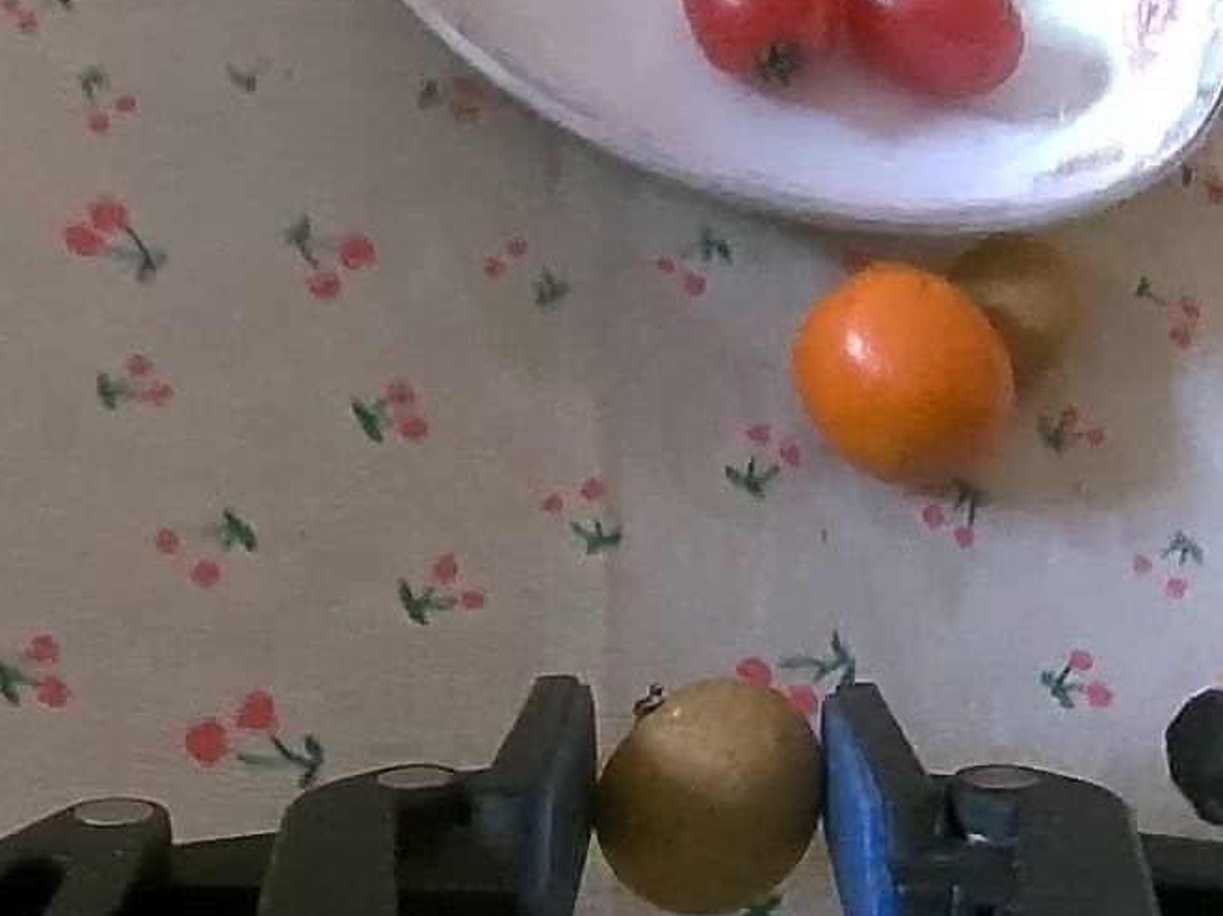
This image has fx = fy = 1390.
**Question:** With the wrist camera held in place, toward which side should the red tomato located at (932, 15) be moved to centre it horizontally in the image?
**Answer:** Left

**Question:** Should the red tomato located at (932, 15) go down or up in the frame in order to reach the orange located at (902, 368)?
**Answer:** Down

**Question:** Is the orange located at (902, 368) under 2cm wide? Reply YES or NO.
**Answer:** NO

**Question:** Does the orange located at (902, 368) need moving right or left to be centred horizontally in the frame?
**Answer:** Left

